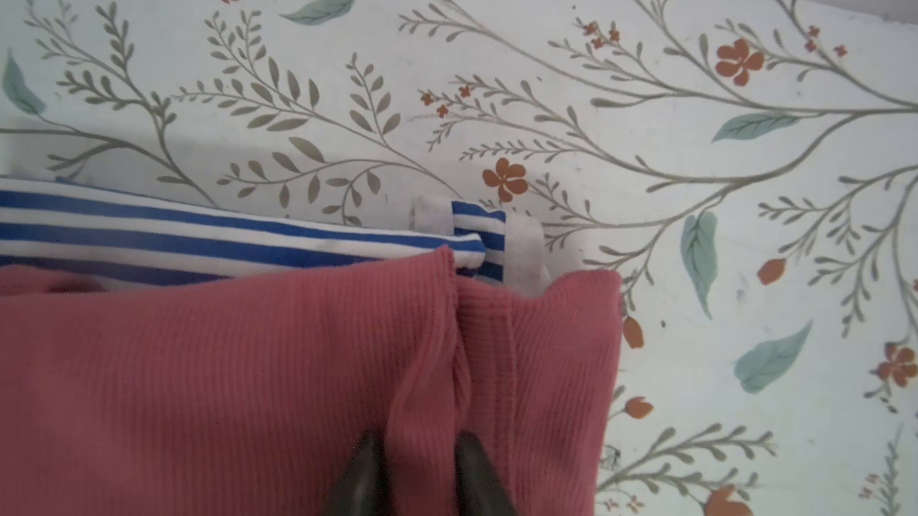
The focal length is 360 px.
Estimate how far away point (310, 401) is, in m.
0.087
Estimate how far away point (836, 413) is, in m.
0.119
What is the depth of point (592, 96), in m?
0.130
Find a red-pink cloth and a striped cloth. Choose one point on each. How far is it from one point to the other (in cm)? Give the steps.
Red-pink cloth: pixel (153, 424), depth: about 8.6 cm
Striped cloth: pixel (507, 230), depth: about 12.2 cm
Difference in the image plane: about 10.3 cm
Depth difference = 12.2 - 8.6 = 3.6 cm
Distance = sqrt(difference in the image plane^2 + depth difference^2) = sqrt(10.3^2 + 3.6^2) = 10.9 cm
